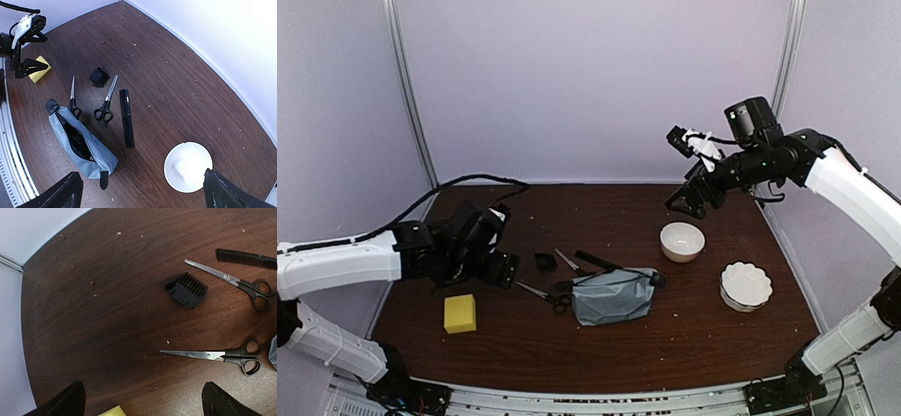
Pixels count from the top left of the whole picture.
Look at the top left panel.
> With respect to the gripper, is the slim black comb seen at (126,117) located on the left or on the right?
Should be left.
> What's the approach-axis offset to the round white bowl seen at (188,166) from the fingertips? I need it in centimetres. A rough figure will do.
It's 18 centimetres.
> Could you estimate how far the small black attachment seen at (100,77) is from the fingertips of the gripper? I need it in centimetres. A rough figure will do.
Looks like 40 centimetres.
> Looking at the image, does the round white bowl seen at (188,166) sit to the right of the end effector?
yep
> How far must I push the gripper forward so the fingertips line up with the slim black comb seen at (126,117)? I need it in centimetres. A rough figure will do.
29 centimetres along the approach axis.
